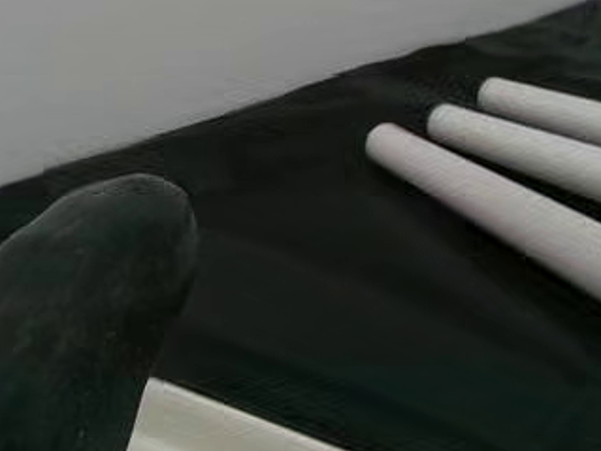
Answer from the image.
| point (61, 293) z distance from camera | 2.8 inches |
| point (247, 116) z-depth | 20.4 inches |
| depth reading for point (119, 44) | 17.4 inches |
